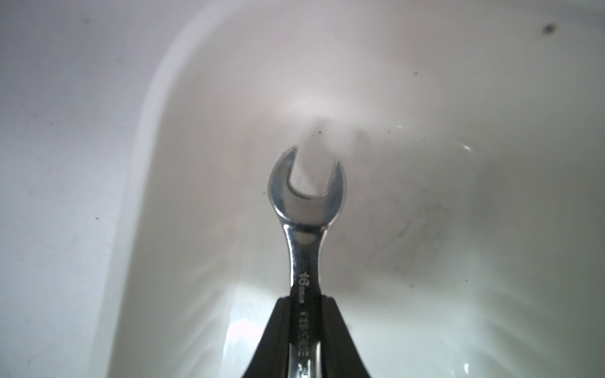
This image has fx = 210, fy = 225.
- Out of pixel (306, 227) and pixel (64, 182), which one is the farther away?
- It would be pixel (64, 182).
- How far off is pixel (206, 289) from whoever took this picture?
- 11.7 cm.
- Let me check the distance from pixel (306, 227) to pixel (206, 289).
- Roughly 7.0 cm in a straight line.
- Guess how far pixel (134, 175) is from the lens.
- I'd estimate 11.6 cm.
